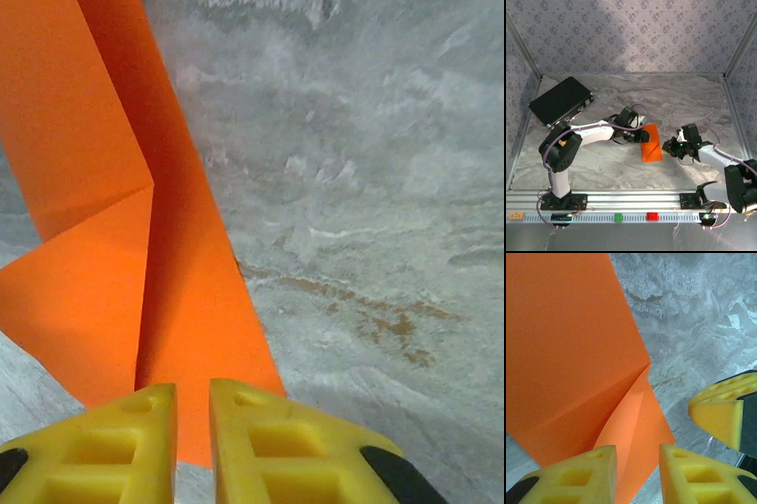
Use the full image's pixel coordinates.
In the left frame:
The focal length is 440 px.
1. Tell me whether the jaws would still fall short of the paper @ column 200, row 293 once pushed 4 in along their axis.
no
